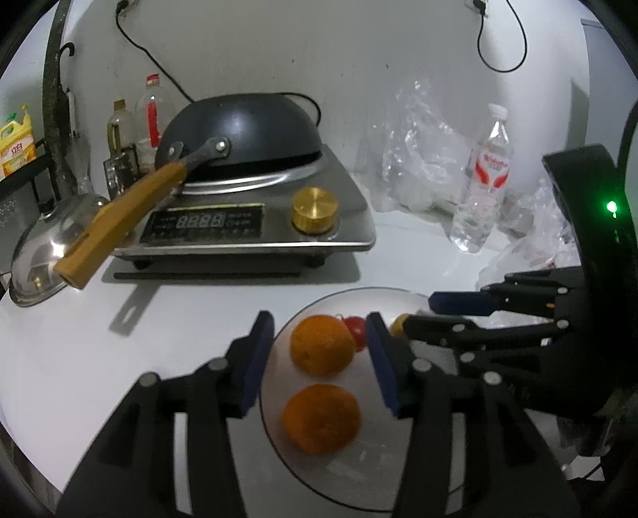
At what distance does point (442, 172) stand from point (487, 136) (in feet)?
0.33

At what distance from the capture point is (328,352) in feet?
0.47

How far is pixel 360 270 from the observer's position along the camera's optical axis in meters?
0.28

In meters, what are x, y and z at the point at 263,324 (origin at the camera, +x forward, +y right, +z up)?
(0.105, -0.024, -0.030)

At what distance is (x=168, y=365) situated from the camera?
16.2 centimetres

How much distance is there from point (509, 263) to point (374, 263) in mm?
186

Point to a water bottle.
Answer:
[484, 187]

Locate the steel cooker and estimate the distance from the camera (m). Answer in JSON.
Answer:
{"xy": [255, 223], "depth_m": 0.213}

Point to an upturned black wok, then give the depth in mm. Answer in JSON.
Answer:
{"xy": [239, 132], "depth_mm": 276}

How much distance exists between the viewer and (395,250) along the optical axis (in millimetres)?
316

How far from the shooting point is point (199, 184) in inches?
9.52

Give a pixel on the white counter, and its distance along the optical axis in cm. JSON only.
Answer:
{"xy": [191, 319], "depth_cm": 20.6}

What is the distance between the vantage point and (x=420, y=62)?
42.7 centimetres

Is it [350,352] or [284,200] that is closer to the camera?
[350,352]

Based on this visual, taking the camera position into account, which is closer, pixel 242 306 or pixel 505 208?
pixel 242 306

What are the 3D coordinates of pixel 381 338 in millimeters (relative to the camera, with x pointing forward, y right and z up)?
(93, 26, -33)

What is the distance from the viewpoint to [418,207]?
0.41 m

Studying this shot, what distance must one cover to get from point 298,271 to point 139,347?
185mm

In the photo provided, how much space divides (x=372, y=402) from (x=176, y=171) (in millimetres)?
279

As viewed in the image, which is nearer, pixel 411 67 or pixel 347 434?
pixel 347 434

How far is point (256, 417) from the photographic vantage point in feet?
0.46
